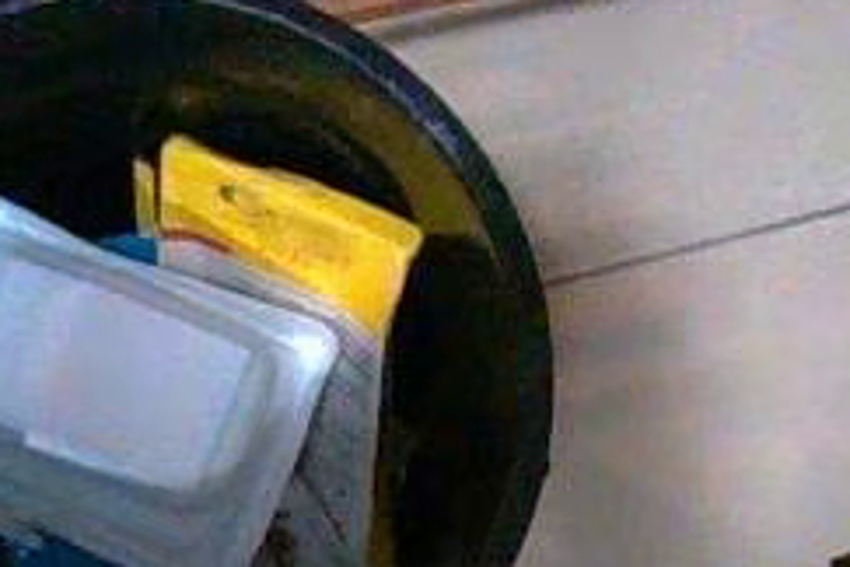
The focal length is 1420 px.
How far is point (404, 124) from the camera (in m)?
0.47
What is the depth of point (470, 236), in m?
0.48
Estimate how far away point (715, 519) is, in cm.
66.0
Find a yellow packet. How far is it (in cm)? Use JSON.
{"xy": [274, 236], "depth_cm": 53.6}
